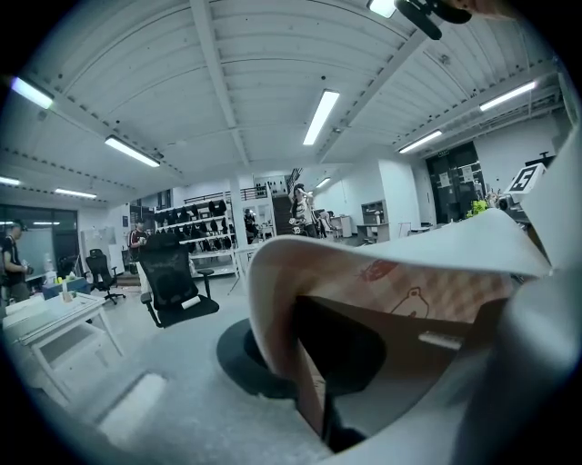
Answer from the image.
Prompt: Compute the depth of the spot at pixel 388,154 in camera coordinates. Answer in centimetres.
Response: 317.6 centimetres

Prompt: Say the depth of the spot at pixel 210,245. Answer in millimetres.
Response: 2941 millimetres

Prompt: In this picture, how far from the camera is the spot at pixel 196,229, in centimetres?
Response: 283.1 centimetres

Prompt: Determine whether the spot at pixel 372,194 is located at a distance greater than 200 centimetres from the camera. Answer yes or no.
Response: Yes

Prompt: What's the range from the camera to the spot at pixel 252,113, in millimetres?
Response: 1775 millimetres

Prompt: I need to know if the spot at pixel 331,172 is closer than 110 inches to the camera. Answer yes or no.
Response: No

